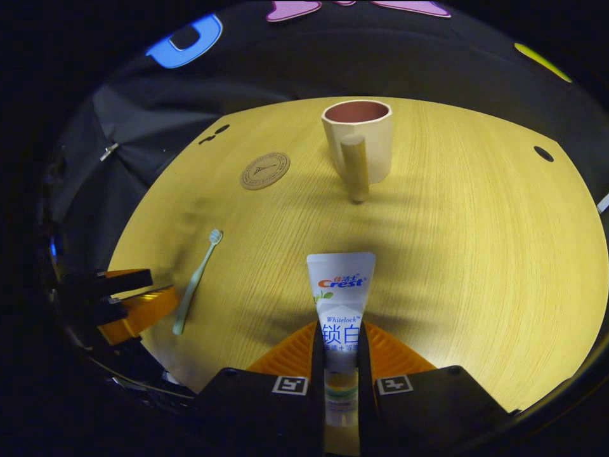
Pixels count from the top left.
what is distance of the toothpaste tube at (340, 304) to the camera
(in cm) -> 13.0 centimetres
Camera distance of the empty cup at (358, 143)? (in cm) -> 15.6 centimetres
What's the straight distance from the toothpaste tube at (340, 304) over to the point at (337, 338)? (in cm) -> 2.7 centimetres
How distant is the point at (384, 238) from the empty cup at (358, 143)? (in cm) -> 11.5 centimetres
In this image, which is closer: the point at (337, 338) or the point at (392, 217)? -> The point at (337, 338)
Out of the point at (374, 199) and the point at (455, 304), which one is the farther away? -> The point at (374, 199)
Depth check: which is nearer the camera, the point at (271, 131) or the point at (384, 238)? -> The point at (384, 238)
